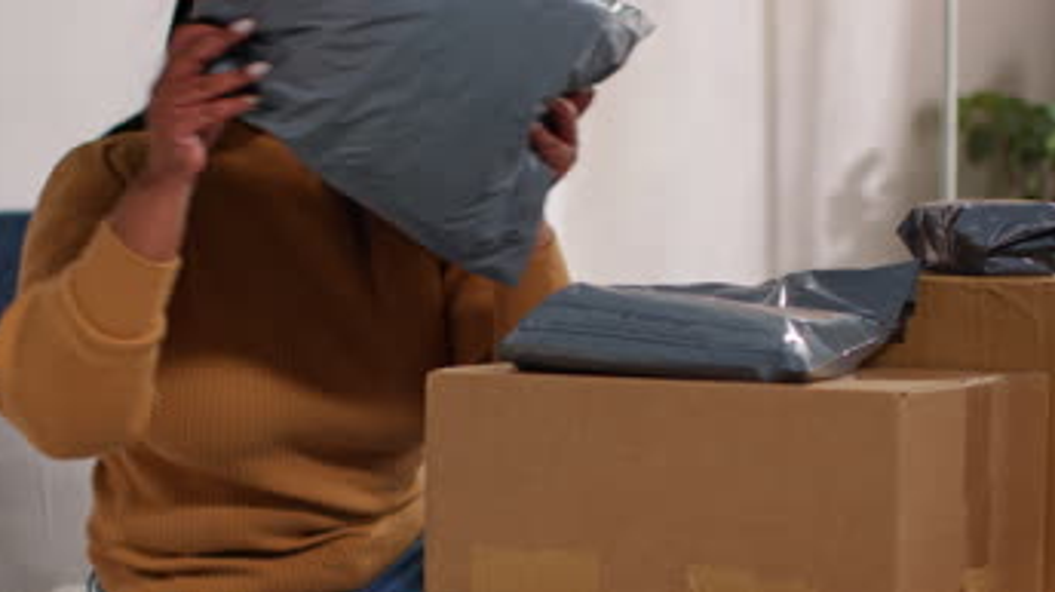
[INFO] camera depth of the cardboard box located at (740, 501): 2.24 m
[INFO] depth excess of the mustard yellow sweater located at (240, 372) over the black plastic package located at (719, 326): 0.50 m
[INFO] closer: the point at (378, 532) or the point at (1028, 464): The point at (1028, 464)
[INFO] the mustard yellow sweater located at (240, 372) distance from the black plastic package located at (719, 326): 0.65 m
